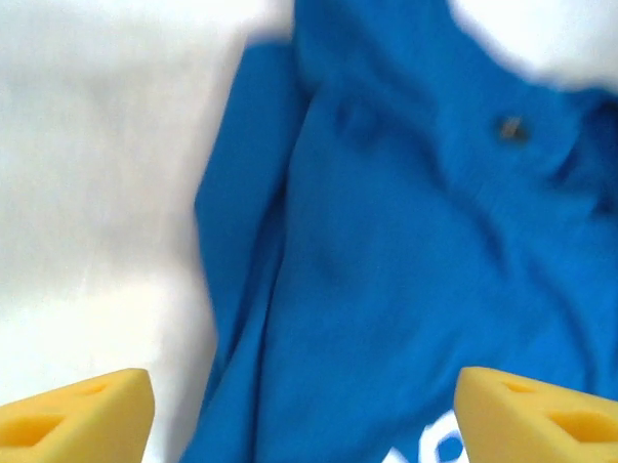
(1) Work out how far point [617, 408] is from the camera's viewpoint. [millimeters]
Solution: 70 mm
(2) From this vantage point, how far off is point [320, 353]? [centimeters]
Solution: 14.6 cm
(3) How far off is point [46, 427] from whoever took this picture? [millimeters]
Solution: 69 mm
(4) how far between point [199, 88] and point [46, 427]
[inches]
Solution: 4.9 in
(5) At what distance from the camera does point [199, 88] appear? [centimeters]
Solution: 15.5 cm
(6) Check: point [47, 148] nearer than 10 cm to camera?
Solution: No
